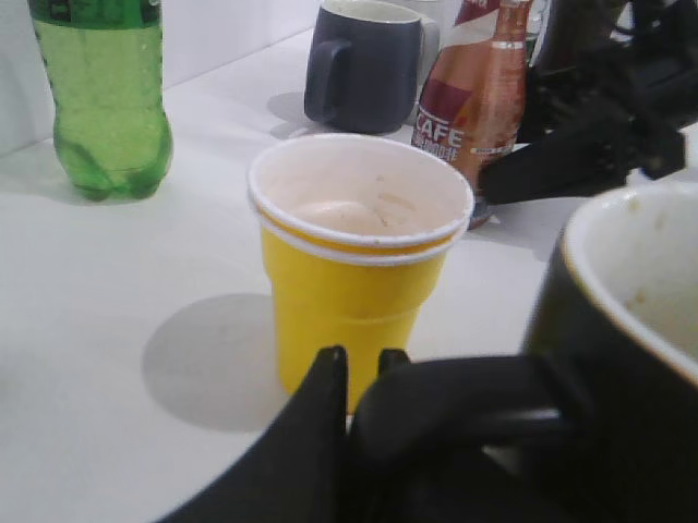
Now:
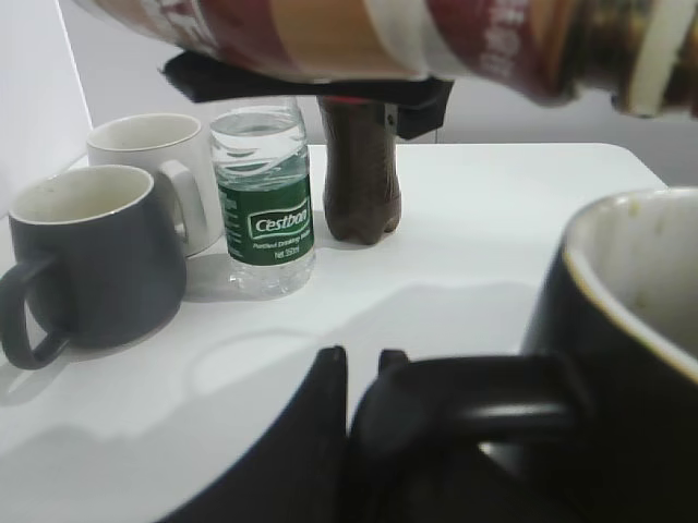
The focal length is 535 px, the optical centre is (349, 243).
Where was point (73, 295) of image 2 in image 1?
[349, 79]
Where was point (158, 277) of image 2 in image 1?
[403, 89]
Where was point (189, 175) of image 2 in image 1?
[435, 28]
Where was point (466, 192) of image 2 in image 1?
hidden
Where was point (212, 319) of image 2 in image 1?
hidden
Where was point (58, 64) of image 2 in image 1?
out of view
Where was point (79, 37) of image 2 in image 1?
out of view
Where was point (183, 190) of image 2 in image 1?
[429, 38]
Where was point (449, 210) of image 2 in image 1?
hidden
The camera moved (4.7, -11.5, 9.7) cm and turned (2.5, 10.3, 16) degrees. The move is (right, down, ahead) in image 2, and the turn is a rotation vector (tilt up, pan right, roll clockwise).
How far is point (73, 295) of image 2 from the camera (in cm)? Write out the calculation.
In image 1: (349, 79)
Lens distortion: small
With the camera's turn undone = (349, 79) rotated by (-2.5, -10.3, -16) degrees = (211, 120)
Shift in y = 120 - 295 = -175 px
Pixels from centre = 120 - 243 = -123 px
Depth = (focal length * move down - pixels from centre * move ahead) / shift = (535 * (-11.5) - (-123) * 9.7) / (-175) = (-6152.5 - (-1193.1)) / (-175) = -4959.4 / (-175) = 28.3 cm
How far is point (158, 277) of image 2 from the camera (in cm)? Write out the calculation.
In image 1: (403, 89)
Lens distortion: small
With the camera's turn undone = (403, 89) rotated by (-2.5, -10.3, -16) degrees = (267, 118)
Shift in y = 118 - 277 = -159 px
Pixels from centre = 118 - 243 = -125 px
Depth = (focal length * move down - pixels from centre * move ahead) / shift = (535 * (-11.5) - (-125) * 9.7) / (-159) = (-6152.5 - (-1212.5)) / (-159) = -4940 / (-159) = 31.1 cm
